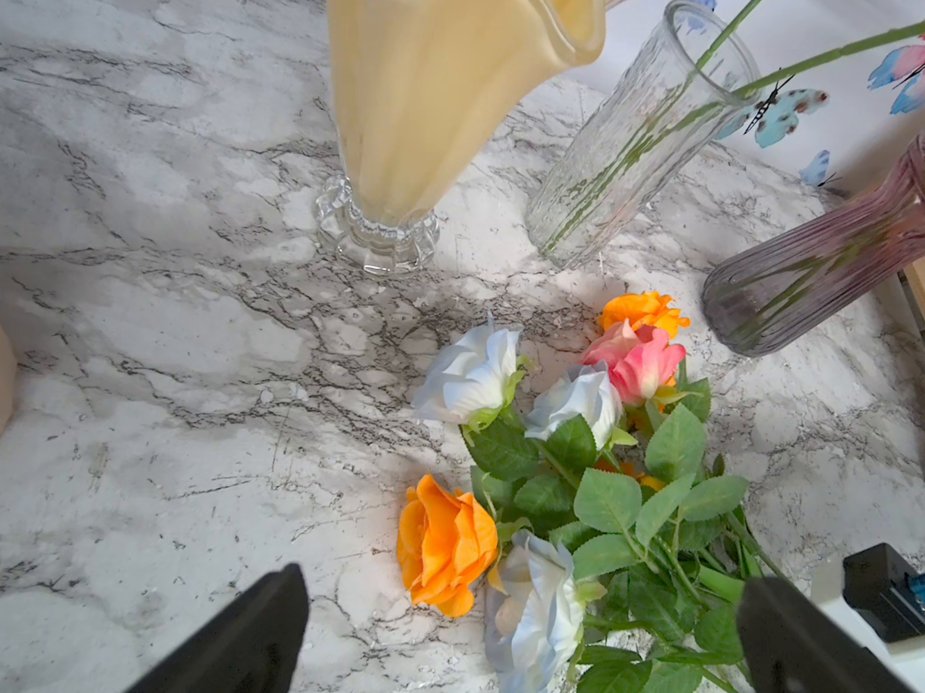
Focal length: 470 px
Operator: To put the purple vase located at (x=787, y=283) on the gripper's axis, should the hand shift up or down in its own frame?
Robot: down
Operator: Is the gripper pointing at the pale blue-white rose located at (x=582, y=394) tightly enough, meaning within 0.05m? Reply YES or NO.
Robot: NO.
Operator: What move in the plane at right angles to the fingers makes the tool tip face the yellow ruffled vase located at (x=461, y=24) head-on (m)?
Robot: left by 0.022; up by 0.104
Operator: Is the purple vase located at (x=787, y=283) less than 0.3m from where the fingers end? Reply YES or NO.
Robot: NO.
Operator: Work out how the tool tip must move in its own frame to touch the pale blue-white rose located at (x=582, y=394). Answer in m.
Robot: right by 0.039; down by 0.079; forward by 0.186
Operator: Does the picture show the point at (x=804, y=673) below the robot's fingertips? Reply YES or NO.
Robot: YES.
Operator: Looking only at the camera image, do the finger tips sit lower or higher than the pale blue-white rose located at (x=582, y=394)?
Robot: Lower.
